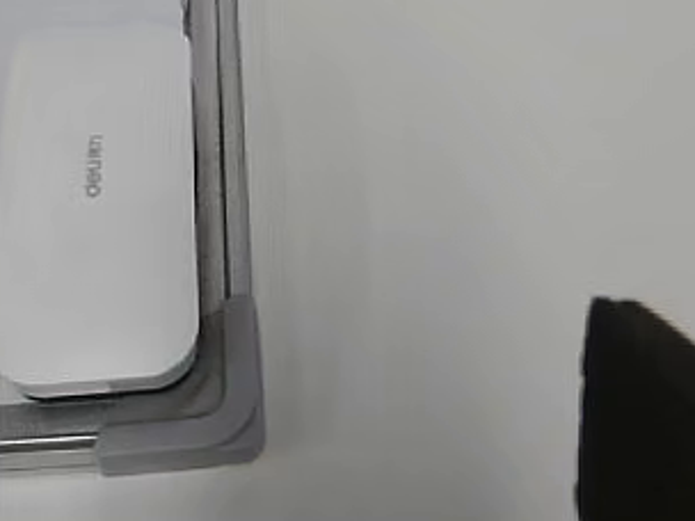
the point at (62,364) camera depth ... 31.6 cm
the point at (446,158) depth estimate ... 39.3 cm
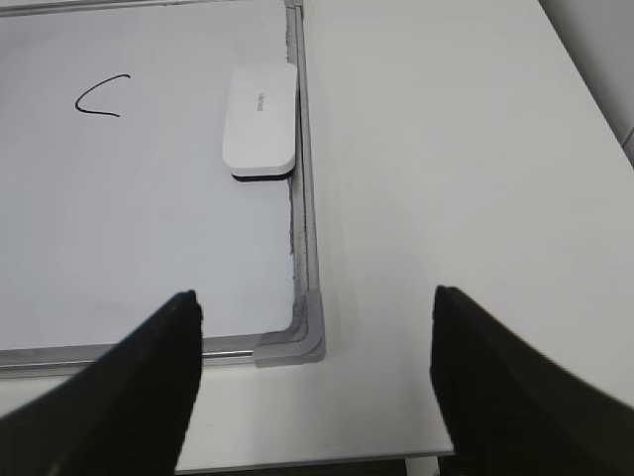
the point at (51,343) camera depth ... 33.4 cm
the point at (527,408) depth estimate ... 7.4 cm
